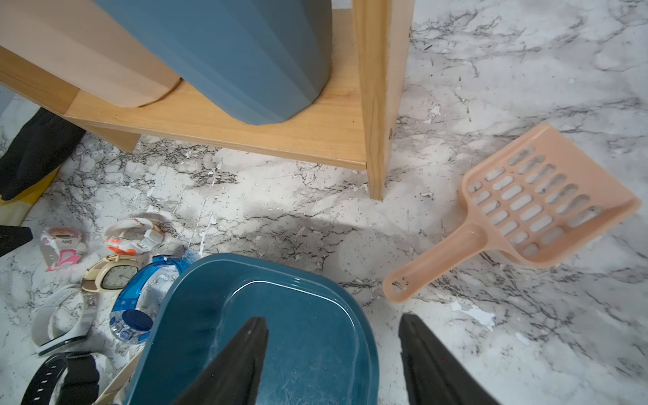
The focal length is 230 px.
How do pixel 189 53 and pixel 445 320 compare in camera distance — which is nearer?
pixel 189 53

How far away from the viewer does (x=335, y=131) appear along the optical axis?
179 millimetres

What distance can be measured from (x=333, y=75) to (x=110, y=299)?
0.34 m

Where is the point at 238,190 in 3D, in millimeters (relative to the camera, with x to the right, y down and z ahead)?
(-103, -11, 271)

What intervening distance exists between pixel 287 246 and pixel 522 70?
306mm

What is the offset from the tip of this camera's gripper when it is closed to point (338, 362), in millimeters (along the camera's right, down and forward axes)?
(11, 78, 98)

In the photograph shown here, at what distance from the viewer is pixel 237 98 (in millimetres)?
150

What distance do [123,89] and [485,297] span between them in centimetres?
35.5

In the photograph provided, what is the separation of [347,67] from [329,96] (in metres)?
0.03

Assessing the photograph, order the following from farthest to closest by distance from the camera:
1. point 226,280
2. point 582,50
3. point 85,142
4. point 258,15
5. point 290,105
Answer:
point 85,142 → point 582,50 → point 226,280 → point 290,105 → point 258,15

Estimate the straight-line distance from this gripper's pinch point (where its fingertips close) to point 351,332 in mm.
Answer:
120

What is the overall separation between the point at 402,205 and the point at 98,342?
0.36 metres

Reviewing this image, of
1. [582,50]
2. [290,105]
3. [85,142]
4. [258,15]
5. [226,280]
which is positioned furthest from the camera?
[85,142]

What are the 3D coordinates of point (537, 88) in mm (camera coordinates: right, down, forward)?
(220, -108, 234)

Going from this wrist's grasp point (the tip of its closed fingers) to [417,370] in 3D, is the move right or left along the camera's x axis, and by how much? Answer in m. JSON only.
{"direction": "right", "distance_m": 0.032}

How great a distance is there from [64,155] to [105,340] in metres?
0.27

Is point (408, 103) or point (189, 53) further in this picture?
point (408, 103)

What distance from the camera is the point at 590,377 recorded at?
16.2cm

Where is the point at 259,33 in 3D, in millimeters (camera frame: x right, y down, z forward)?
(-32, -76, 111)

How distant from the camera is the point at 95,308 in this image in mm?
263

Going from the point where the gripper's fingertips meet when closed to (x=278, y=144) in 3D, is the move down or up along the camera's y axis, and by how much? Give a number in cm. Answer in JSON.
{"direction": "up", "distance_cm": 9.3}

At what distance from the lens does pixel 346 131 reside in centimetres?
17.6

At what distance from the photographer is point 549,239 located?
0.627 feet

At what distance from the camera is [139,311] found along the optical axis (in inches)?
9.48

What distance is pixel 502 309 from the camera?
0.604 ft

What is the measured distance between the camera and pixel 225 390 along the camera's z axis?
64mm

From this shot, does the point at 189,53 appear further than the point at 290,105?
No
